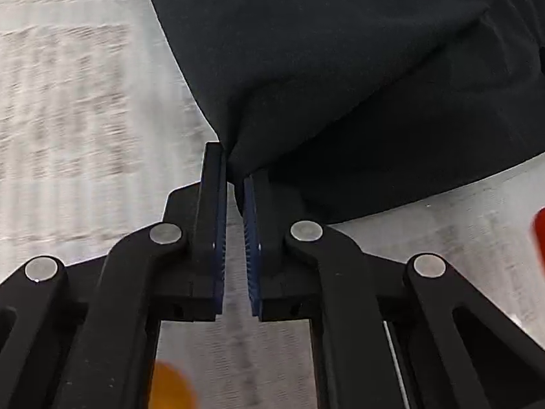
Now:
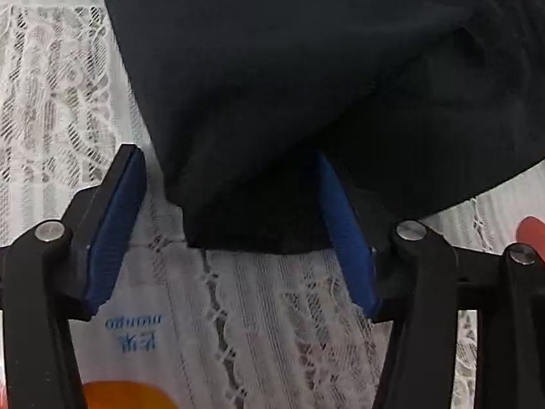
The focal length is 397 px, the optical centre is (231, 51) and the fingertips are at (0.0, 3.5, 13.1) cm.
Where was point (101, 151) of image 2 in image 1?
[128, 148]
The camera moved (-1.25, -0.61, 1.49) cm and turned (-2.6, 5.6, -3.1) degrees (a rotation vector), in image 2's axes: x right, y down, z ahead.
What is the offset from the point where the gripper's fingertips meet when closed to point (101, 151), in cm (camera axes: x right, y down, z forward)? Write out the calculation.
In image 1: (128, 148)
Lens distortion: small
With the camera's turn undone = (128, 148) rotated by (2.6, -5.6, 3.1) degrees = (82, 125)
Disparity in y = 125 − 151 = -26 px
Pixels from centre = 125 − 51 = 74 px
Depth = (focal length × move down − pixels from centre × move ahead) ÷ disparity = (397 × (-0.61) − 74 × 1.49) ÷ (-26) = (-242.17 − 110.26) ÷ (-26) = -352.43 ÷ (-26) = 13.6 cm
Right of the camera ≈ -4.7 cm
Down from the camera ≈ 3.6 cm
From the fingertips = (right, down, depth) − fingertips = (-4.7, 3.6, 13.6) − (0.0, 3.5, 13.1) = (-4.7, 0.1, 0.5) cm
Between the fingers? maybe
